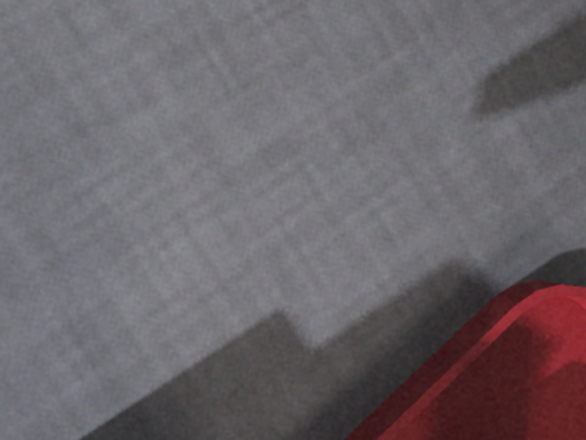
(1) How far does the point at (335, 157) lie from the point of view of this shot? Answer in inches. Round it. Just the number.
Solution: 8
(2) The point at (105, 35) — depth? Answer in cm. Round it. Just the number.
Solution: 18
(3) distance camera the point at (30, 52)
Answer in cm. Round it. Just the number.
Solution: 17
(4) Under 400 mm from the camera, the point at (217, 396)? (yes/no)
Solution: Yes
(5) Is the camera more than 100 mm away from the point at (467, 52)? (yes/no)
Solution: Yes
